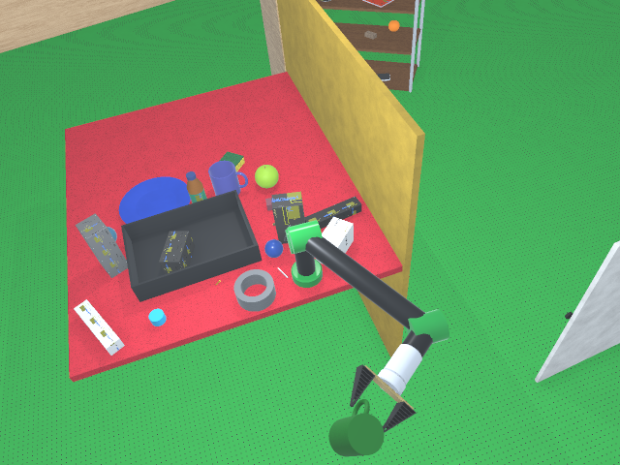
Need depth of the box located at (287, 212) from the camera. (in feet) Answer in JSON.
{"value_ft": 4.9}
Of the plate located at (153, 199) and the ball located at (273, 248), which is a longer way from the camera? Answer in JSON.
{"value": "plate"}
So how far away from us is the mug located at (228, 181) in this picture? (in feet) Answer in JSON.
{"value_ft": 5.5}
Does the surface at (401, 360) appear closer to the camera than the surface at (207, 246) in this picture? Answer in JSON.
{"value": true}
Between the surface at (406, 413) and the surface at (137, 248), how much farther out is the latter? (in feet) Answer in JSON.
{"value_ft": 2.0}
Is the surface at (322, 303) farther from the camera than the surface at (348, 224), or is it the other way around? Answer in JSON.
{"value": "surface at (322, 303)"}
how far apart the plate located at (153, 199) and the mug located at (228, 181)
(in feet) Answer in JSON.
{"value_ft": 1.0}
